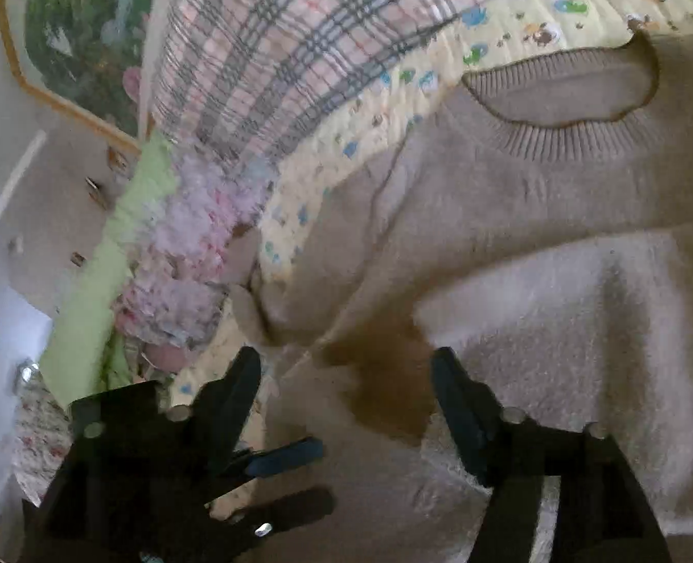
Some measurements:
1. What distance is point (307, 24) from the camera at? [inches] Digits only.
11.1
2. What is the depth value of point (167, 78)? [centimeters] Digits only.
41.8
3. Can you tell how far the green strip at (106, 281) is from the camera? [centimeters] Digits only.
52.1
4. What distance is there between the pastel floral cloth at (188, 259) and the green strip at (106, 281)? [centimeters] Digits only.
19.8
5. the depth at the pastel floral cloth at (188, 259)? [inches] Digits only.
22.4
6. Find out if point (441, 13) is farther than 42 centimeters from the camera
No
